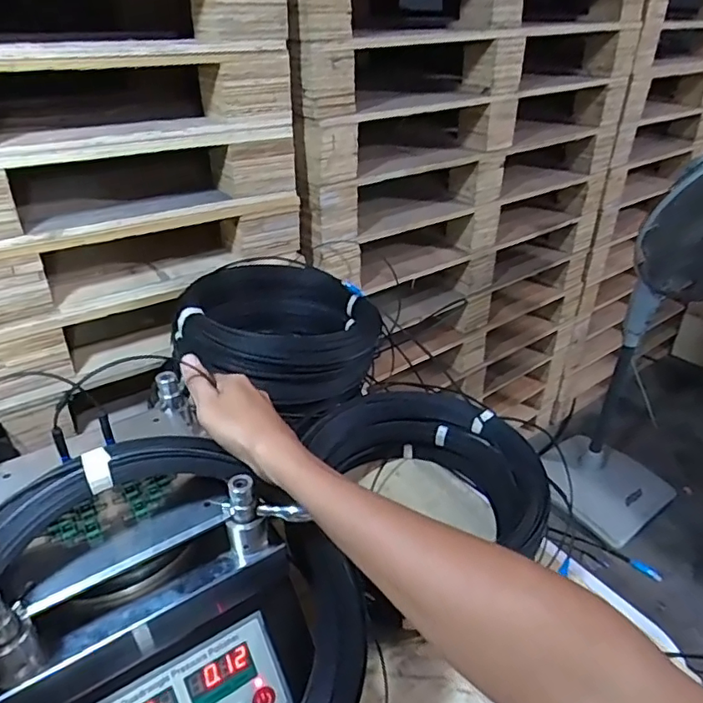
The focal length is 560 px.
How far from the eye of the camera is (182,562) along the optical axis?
44.9cm

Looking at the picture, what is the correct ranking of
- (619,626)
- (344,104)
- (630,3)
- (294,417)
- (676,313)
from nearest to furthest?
(619,626) < (294,417) < (344,104) < (630,3) < (676,313)

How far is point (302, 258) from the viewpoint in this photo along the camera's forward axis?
3.621 ft

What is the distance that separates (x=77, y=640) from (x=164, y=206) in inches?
28.18

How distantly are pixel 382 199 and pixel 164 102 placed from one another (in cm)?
54.7

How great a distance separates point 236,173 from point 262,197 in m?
0.088

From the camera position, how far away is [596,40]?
1.370 meters

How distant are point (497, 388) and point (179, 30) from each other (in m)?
1.330

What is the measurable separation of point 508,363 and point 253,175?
117.3 cm

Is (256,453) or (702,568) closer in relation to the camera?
(256,453)

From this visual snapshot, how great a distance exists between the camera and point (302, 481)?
0.385 m

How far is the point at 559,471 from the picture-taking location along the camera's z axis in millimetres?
1890

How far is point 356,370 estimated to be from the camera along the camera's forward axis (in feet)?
2.754

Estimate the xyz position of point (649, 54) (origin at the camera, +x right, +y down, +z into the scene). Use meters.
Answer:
(0.743, -0.741, 1.388)

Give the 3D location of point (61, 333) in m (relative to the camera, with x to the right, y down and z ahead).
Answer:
(-0.464, -0.029, 0.890)

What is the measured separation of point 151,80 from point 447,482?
100.0 cm

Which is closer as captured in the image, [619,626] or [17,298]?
[619,626]

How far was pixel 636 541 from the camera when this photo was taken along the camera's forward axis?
1725mm

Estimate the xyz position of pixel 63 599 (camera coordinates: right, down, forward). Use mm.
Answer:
(-202, 173, 390)

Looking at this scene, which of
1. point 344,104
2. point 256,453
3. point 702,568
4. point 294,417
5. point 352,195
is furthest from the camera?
point 702,568

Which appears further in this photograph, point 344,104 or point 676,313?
point 676,313

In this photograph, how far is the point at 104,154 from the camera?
0.833 metres

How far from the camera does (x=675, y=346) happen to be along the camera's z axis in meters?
2.515
